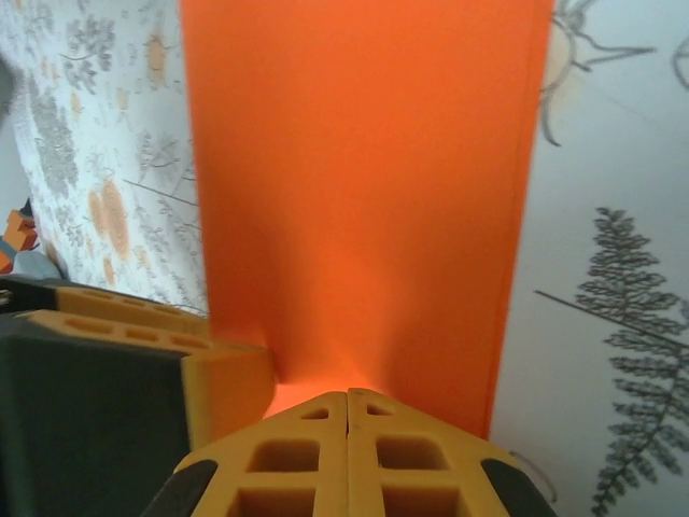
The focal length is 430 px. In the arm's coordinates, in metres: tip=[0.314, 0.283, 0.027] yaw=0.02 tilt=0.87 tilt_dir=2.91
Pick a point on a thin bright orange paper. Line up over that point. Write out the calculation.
Thin bright orange paper: at (364, 126)
Where the gripper would land: (383, 393)
Error right in the image ≈ -0.005 m
Error up in the image ≈ 0.061 m
Image right, in the arm's axes = (cos(yaw), sin(yaw)) = (cos(0.02), sin(0.02)) = (1.000, 0.020)
Image up, in the arm's axes = (-sin(yaw), cos(yaw)) = (-0.020, 1.000)
Move = error right × image right + error up × image up = -0.005 × (1.000, 0.020) + 0.061 × (-0.020, 1.000) = (-0.006, 0.061) m
Goal = tip + move = (0.314, 0.283) + (-0.006, 0.061) = (0.308, 0.344) m
Distance to move = √((-0.006)² + 0.061²) = 0.061 m
Lined up before moving (within 0.02 m)? 0.061 ≥ 0.02, so no
